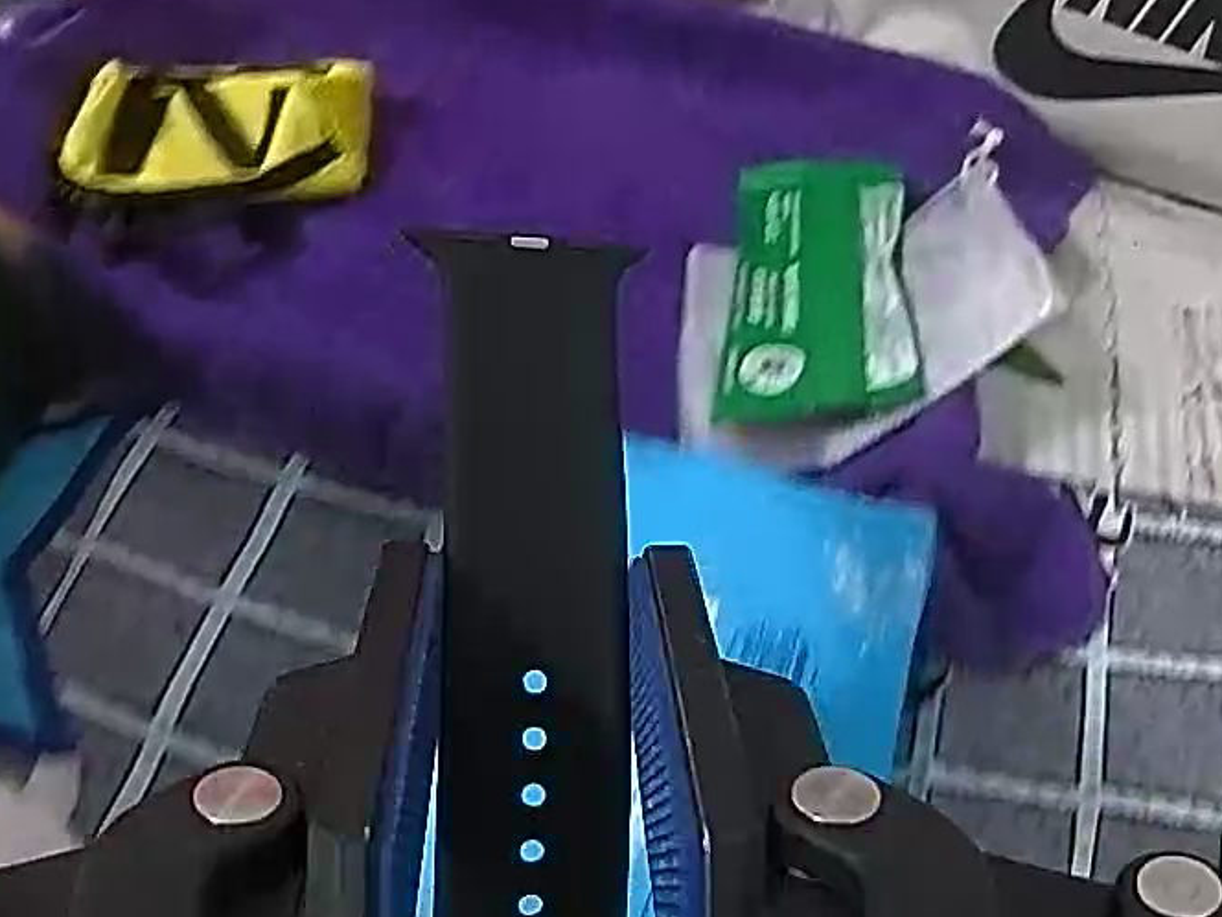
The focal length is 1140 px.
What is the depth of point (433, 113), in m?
0.41
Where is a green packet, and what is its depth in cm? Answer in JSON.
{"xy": [823, 337], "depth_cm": 29.9}
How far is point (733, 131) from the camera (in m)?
0.39
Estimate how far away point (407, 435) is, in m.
0.27
